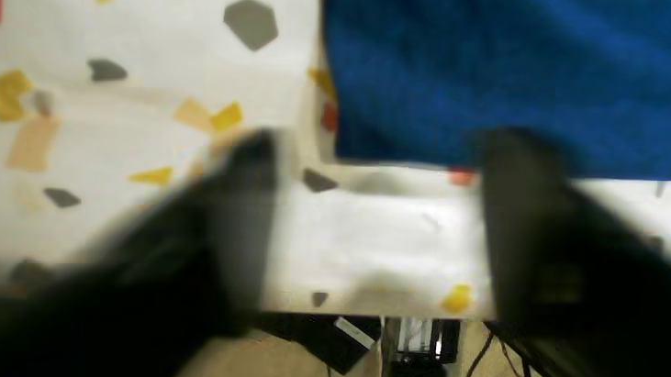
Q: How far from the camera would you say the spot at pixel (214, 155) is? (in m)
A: About 0.140 metres.
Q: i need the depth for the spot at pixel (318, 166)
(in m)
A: About 0.144 metres.
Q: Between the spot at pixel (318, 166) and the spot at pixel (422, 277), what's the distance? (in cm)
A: About 4.4 centimetres.
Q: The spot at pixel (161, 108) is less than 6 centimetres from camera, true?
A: No.
